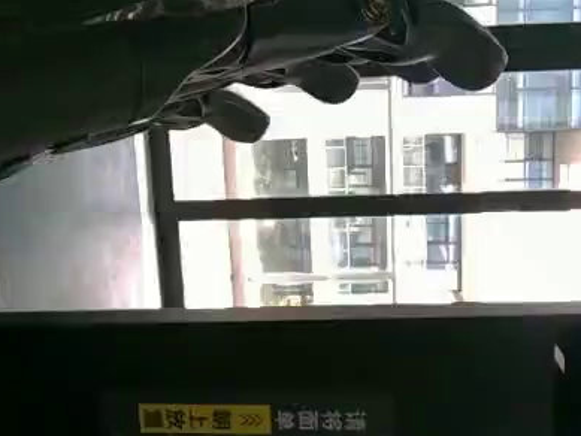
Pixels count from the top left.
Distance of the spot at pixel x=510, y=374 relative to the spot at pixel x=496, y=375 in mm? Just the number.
9
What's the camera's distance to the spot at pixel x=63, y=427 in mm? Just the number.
454
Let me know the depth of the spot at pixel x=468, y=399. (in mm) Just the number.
398
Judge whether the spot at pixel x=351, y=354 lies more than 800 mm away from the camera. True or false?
false
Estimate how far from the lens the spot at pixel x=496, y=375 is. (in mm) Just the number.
393
